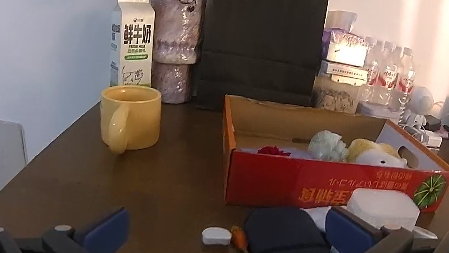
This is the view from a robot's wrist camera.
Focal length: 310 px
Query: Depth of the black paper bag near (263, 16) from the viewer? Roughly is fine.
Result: 63 cm
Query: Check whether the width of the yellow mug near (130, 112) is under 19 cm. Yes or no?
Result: Yes
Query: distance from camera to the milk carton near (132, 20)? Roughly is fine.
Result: 57 cm
